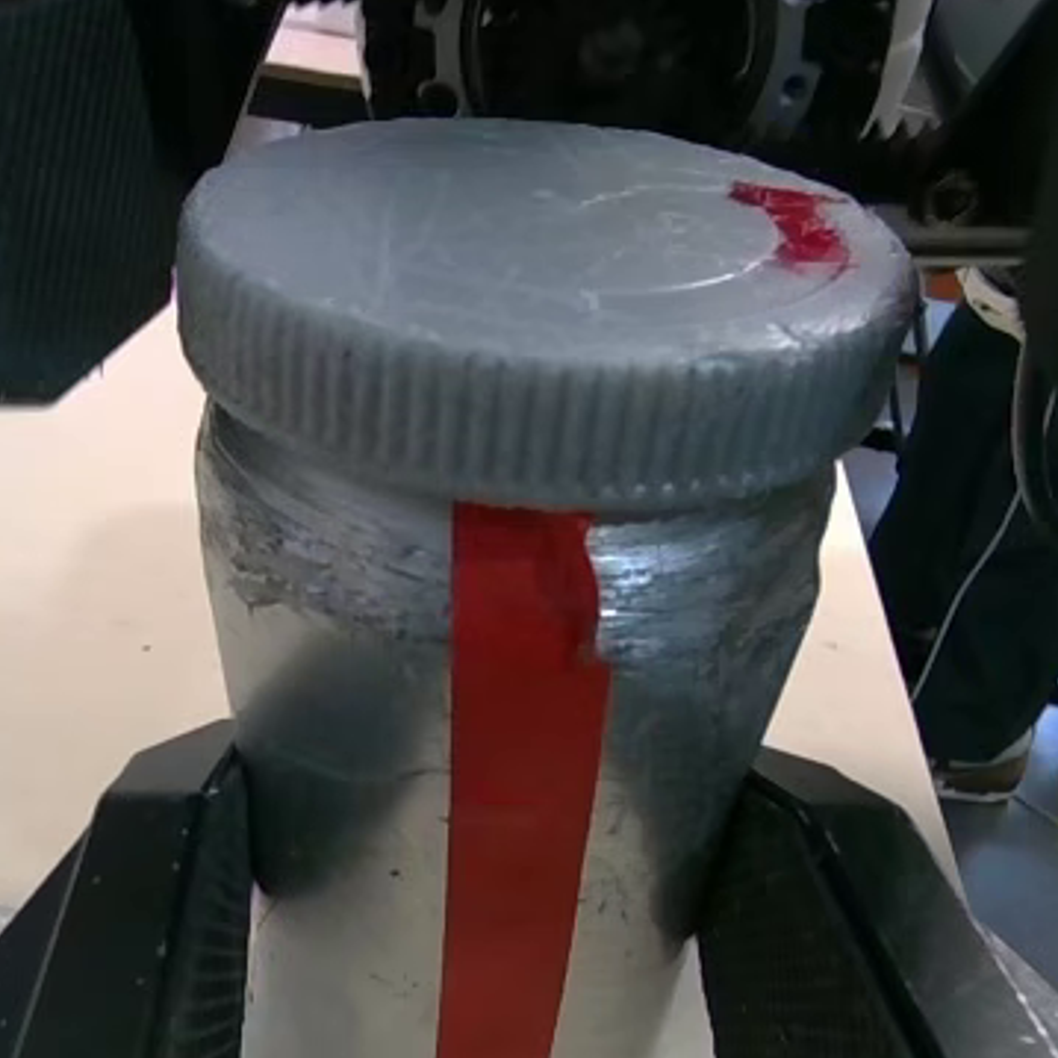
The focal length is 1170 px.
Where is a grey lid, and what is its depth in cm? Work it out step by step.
Pixel: (470, 310)
Opposite edges: (182, 289), (899, 340)
Apparent size = sqrt((899 - 182)^2 + (340 - 289)^2) = 719 px
Real size: about 4.1 cm
Depth = focal length * real size / apparent size = 1170 * 4.1 / 719 = 6.7 cm
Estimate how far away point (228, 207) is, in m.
0.07
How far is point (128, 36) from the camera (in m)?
0.08
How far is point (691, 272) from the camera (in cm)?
6.8
